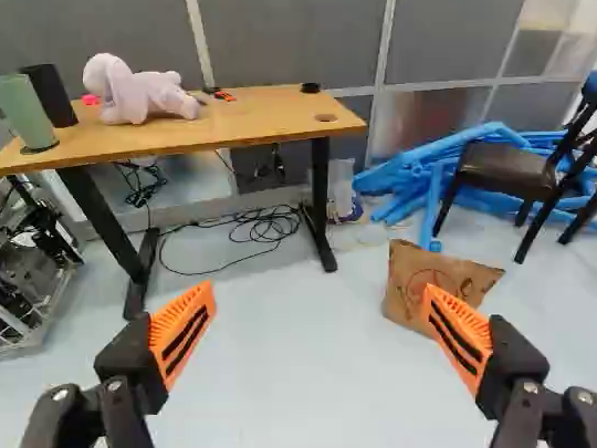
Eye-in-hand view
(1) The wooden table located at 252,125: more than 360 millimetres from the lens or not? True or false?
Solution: True
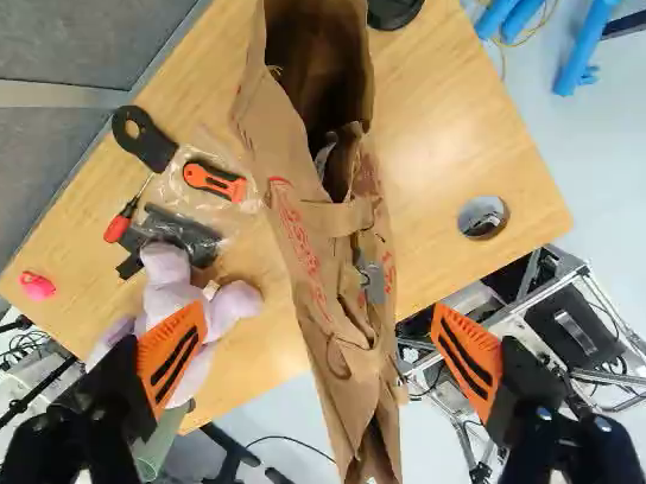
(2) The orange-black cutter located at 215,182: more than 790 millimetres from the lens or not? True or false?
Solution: False
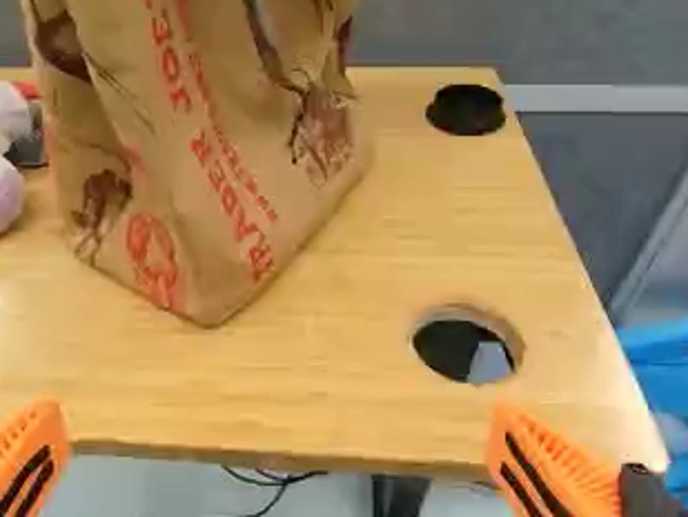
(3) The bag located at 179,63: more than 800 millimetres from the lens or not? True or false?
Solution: False
